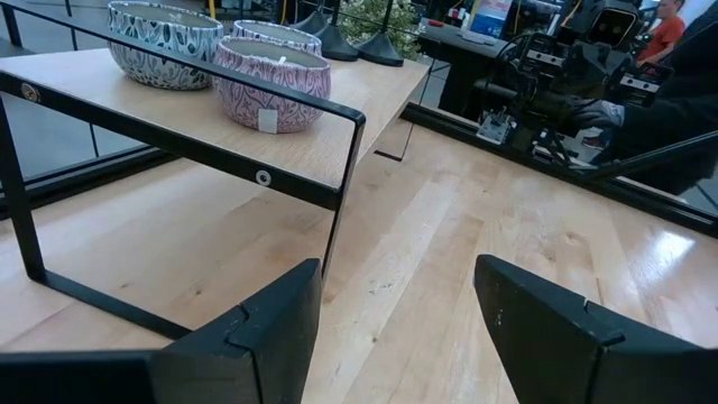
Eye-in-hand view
**Question:** How long is a straight line from the fingertips to the black candle stick holder at column 377, row 51?
**Answer:** 37.5 centimetres.

